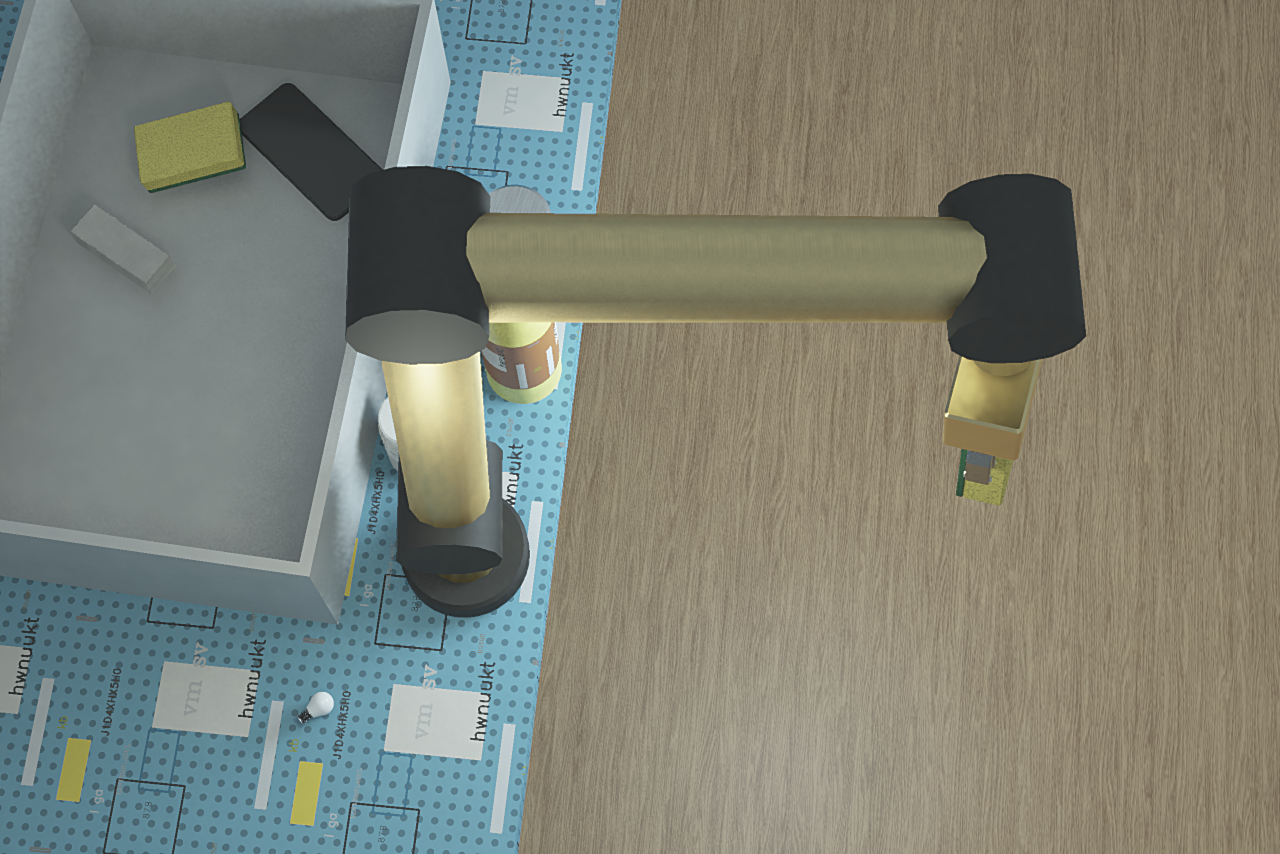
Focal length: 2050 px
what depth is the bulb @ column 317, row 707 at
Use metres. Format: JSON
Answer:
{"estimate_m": 1.94}
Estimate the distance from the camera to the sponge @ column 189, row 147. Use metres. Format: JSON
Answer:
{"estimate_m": 2.12}
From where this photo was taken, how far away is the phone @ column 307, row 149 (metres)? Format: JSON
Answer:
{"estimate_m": 2.15}
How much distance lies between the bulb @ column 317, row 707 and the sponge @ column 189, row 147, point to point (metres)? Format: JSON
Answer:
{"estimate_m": 0.60}
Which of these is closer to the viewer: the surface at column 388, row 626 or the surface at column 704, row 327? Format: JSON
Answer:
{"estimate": "surface at column 388, row 626"}
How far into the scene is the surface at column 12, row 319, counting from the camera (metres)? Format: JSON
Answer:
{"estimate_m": 2.08}
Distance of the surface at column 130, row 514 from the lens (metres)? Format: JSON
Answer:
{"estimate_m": 2.02}
